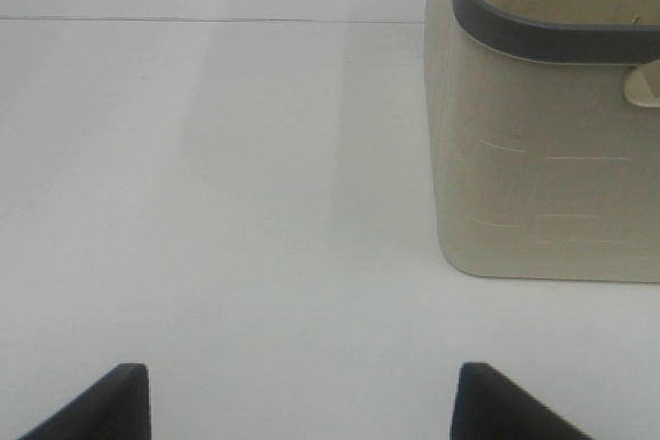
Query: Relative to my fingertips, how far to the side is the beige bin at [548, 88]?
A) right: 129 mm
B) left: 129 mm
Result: A)
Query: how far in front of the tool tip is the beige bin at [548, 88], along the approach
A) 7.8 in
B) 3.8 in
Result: A)
